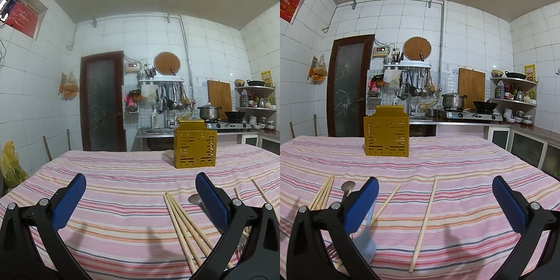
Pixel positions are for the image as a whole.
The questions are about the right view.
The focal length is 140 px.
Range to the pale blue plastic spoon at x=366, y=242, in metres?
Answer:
About 0.127 metres.
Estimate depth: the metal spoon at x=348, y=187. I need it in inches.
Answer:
About 9.4 inches.
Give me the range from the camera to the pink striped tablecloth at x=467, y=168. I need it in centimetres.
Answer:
About 36.2 centimetres.
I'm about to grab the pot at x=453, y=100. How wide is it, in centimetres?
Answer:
About 16.4 centimetres.
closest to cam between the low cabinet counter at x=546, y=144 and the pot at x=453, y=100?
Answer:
The low cabinet counter.
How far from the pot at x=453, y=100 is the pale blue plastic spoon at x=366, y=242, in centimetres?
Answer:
About 141.4 centimetres.
